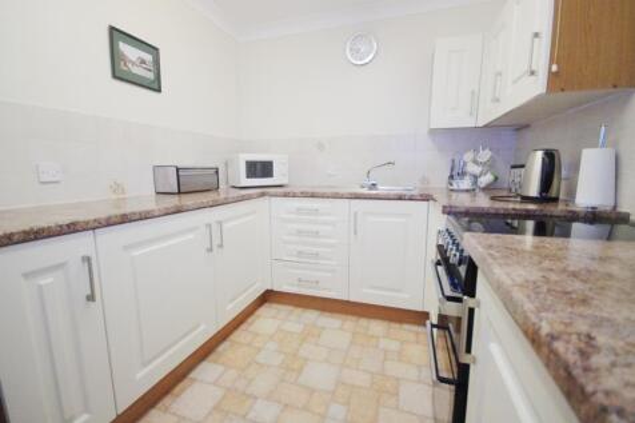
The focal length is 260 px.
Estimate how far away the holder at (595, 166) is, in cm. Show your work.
Opposite edges: (602, 124), (597, 207)
True size ≈ 33.9 cm
Size in the image = √((602 − 597)² + (207 − 124)²) = 83 px
Distance = focal length × true size ÷ size in the image = 260 × 33.9 ÷ 83 = 106.2 cm
